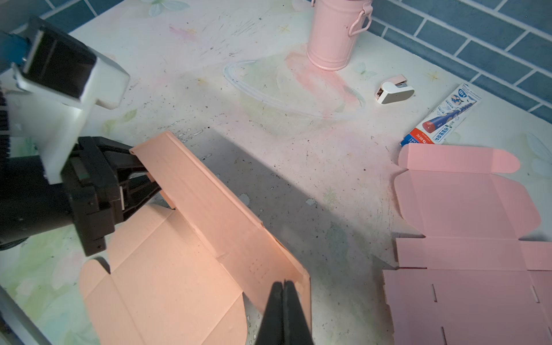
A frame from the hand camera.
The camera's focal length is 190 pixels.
Question: From where this photo was taken, how far away is the spot at pixel <431, 208>? (in inches) Tell me briefly.
Answer: I'd say 11.7 inches.

Question: Work out how far the spot at pixel <449, 115> is from the camera's viewpoint. (in inches) Tell me briefly.
Answer: 13.9 inches, roughly.

Question: How far from the camera would you say the spot at pixel <377, 122> is? (in inches) Tell me briefly.
Answer: That's 14.0 inches.

Question: Estimate depth: the spot at pixel <505, 305>. (in inches) Tell me briefly.
Answer: I'd say 10.2 inches.

Question: From where the camera sits, does the spot at pixel <109, 31> lie nearer than the spot at pixel <473, 243>? Yes or no?
Answer: no

Question: In this picture, how far from the camera is the spot at pixel <197, 127>? (in inches) Tell me briefly.
Answer: Maybe 13.0 inches.

Question: Please compute the straight-line distance between the spot at pixel <109, 31> and the spot at pixel <473, 243>. (in inches) Tell me briefly.
Answer: Roughly 29.1 inches.

